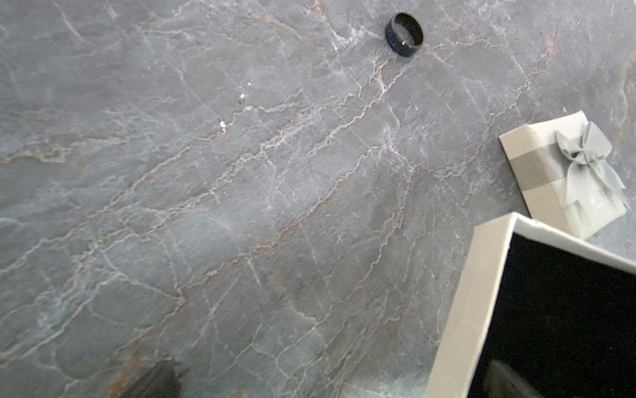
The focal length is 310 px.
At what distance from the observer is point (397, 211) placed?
151mm

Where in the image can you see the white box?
[467,310]

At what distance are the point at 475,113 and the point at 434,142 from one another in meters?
0.045

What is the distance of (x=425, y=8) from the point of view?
7.75 inches

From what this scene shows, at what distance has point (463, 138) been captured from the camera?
182 mm

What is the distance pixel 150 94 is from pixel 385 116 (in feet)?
0.352

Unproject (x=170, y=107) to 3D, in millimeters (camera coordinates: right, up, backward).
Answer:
(-55, 32, -119)

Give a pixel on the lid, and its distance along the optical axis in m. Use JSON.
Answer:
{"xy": [570, 176], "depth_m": 0.178}

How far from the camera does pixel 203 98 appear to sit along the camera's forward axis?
12.5cm

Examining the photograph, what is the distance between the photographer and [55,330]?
0.302ft

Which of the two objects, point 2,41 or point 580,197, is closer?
point 2,41

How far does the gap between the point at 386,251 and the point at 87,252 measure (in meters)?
0.112

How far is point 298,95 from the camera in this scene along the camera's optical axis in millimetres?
143

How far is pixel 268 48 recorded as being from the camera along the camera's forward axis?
14.3cm

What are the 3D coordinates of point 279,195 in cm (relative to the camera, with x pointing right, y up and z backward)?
(-1.5, 0.1, -12.8)

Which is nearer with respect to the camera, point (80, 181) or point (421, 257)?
point (80, 181)

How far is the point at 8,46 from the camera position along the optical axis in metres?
0.104

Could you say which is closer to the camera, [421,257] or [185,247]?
[185,247]

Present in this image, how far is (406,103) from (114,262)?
5.87 inches
